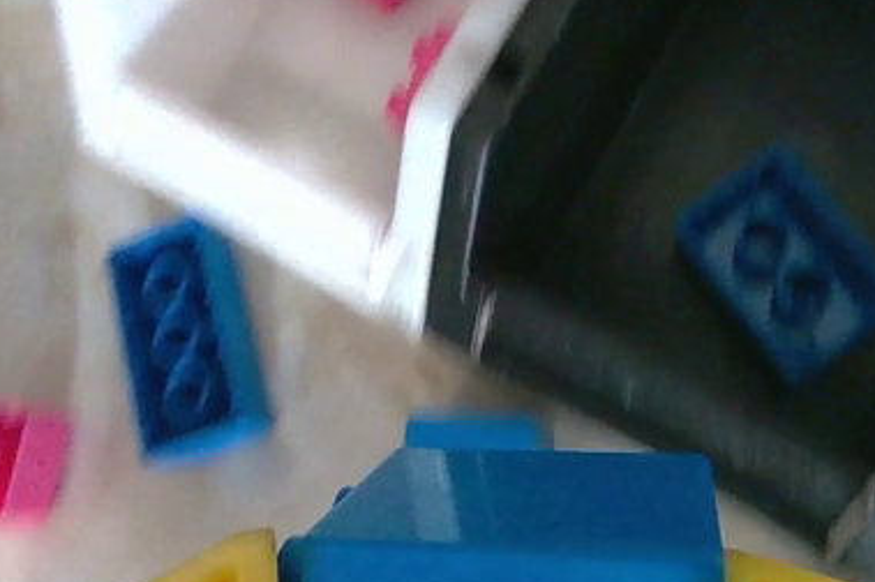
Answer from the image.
If a person looks straight into the lens, is the blue lego at [504, 580] on their left side relative to the blue brick at [788, 264]?
no
An arrow drawn on the photo from the blue lego at [504, 580] to the blue brick at [788, 264] points which way horizontally, left or right?
right
